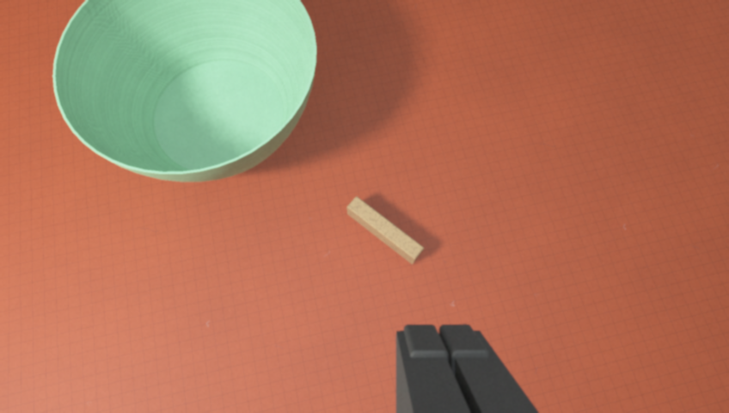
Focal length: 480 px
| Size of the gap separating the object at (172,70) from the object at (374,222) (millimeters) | 67 |
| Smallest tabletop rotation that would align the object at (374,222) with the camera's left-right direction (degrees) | 39 |
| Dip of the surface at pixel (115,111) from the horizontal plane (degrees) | 64 |
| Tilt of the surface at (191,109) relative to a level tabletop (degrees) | 0 |
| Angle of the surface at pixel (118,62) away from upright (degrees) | 23 |
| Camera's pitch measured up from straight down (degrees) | 19 |
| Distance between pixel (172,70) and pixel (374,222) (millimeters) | 219 |
